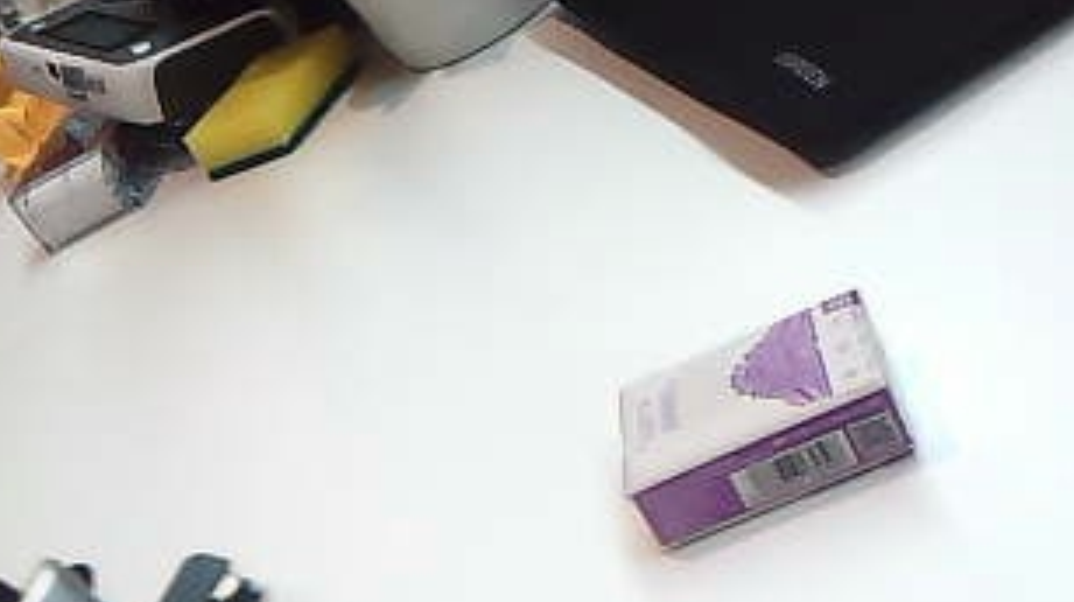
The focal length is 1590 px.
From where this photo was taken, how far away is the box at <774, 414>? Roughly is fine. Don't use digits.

forty-two centimetres

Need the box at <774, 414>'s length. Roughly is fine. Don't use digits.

seven centimetres

